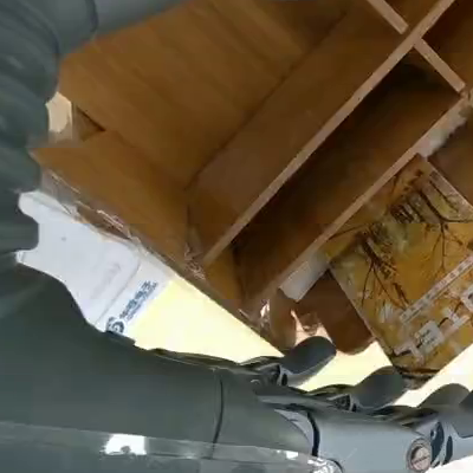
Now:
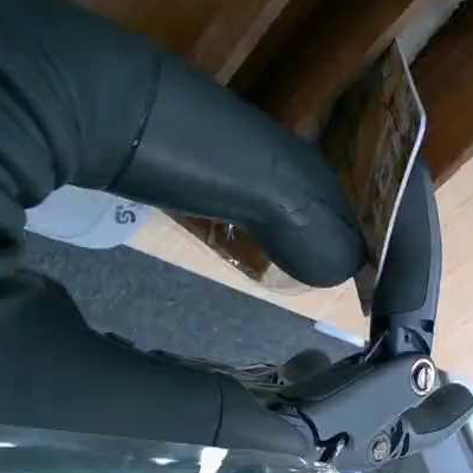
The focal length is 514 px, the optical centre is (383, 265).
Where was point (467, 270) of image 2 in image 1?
hidden
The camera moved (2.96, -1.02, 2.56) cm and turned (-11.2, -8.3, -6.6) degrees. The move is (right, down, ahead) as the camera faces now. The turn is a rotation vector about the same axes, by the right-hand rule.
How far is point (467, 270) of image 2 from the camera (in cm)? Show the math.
In image 1: hidden, so can't triangulate
Depth by eye ~ 41.1 cm
